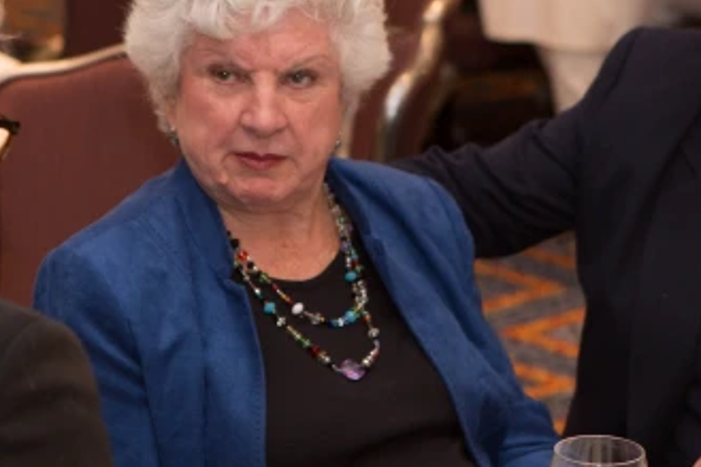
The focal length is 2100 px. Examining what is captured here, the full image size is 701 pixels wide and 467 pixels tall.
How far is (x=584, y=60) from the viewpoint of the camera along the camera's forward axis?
5.62 metres

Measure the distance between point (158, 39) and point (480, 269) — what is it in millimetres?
3250

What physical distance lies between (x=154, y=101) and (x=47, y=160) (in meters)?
0.76

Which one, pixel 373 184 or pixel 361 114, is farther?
pixel 361 114

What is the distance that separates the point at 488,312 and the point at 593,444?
333cm

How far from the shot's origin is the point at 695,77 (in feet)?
9.53

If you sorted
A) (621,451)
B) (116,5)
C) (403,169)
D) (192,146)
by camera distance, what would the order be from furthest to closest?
(116,5), (403,169), (192,146), (621,451)

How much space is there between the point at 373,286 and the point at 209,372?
292 millimetres

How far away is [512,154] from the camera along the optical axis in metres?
2.98

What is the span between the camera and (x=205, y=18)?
2.45 metres

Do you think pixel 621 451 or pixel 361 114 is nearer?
pixel 621 451

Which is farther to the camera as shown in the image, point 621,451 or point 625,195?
point 625,195

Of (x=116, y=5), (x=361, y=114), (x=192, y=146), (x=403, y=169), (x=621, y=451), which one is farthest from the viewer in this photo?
(x=116, y=5)

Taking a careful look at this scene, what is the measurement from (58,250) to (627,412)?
0.88 m

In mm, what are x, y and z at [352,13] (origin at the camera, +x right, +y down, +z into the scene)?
(3, -265, 2542)

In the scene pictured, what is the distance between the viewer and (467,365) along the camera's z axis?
2599 mm

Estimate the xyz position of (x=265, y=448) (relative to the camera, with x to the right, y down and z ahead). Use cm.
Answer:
(-10, 25, 240)

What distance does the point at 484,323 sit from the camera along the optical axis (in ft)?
8.96

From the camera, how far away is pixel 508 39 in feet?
18.7

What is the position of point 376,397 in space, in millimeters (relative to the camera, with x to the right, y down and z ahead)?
(30, 195, 2502)

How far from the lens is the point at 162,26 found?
249cm

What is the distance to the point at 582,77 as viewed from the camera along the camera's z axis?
5640 millimetres

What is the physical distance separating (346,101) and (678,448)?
683 millimetres
